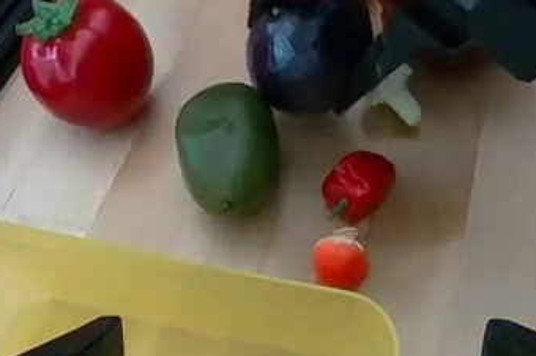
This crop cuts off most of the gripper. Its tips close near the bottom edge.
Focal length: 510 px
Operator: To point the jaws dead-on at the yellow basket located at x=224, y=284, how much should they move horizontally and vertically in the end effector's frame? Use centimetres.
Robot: left 2.5 and down 2.8
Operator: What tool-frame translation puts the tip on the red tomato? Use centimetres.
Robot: left 10.0, up 6.0 and forward 17.4
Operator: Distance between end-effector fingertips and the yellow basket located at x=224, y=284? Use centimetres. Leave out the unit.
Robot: 10.0
